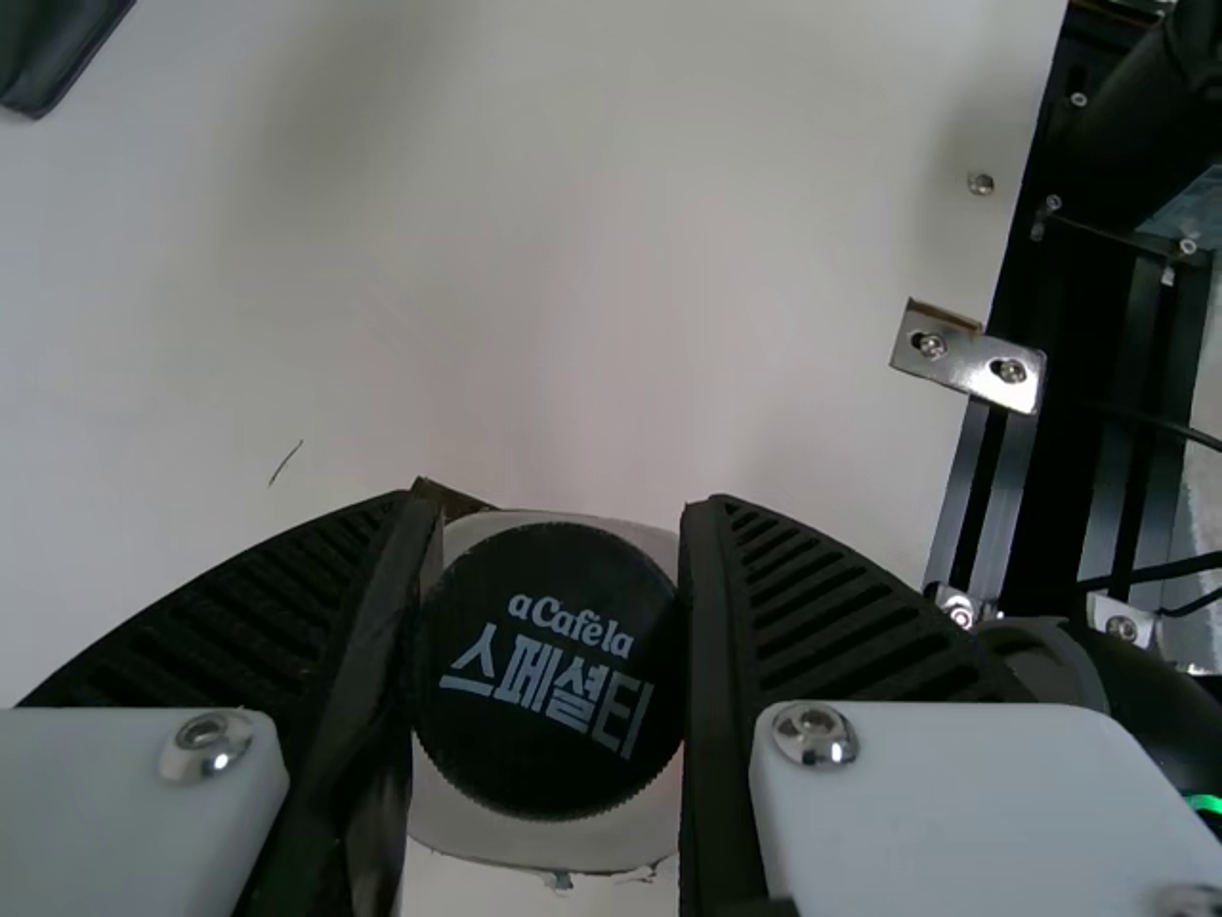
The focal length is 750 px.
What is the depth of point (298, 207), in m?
0.360
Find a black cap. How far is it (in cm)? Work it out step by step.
Pixel: (548, 667)
Endpoints: (548, 524), (548, 818)
Size in pixels = 818 - 524 = 294 px
Actual size ≈ 3.9 cm
Depth = focal length × actual size / size in pixels = 750 × 3.9 / 294 = 9.9 cm
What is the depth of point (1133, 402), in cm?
35.3
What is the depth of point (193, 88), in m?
0.377
